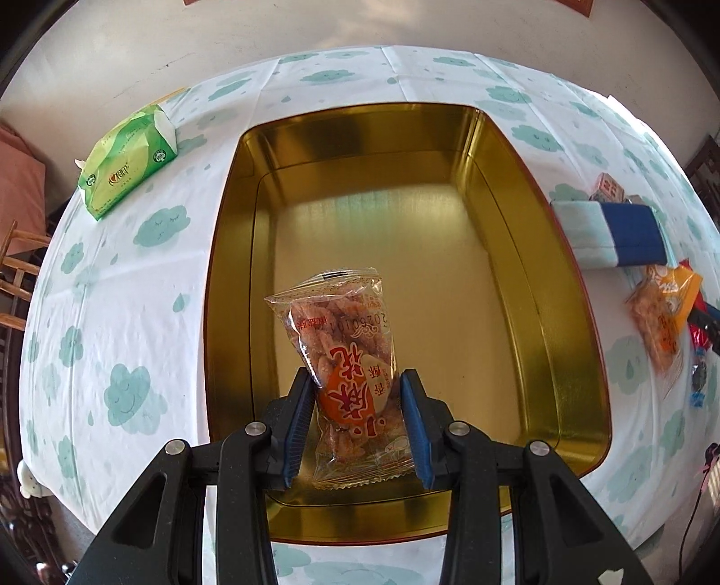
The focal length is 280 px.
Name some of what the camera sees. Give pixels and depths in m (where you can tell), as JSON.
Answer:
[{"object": "clear fried-snack packet", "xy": [349, 374]}, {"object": "gold tin", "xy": [563, 315], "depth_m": 0.119}]

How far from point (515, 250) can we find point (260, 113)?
288 mm

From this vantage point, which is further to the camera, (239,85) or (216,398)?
(239,85)

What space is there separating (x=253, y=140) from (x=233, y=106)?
0.189m

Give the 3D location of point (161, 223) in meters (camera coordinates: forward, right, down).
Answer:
(0.195, -0.176, -0.073)

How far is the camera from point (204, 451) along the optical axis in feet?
0.228

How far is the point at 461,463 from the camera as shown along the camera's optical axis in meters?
0.064

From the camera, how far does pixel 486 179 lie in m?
0.181

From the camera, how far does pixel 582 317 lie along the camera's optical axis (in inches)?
3.99

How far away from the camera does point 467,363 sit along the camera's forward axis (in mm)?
143

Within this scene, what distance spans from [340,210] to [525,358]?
152 mm

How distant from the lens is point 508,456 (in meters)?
0.066

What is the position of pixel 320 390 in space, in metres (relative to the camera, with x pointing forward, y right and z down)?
(0.106, -0.015, 0.034)

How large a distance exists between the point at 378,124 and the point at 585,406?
0.716ft

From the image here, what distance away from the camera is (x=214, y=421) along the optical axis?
3.70 inches

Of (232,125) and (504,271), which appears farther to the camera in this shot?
(232,125)

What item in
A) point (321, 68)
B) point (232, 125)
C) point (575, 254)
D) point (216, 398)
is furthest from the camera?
point (321, 68)

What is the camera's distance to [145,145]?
0.618ft
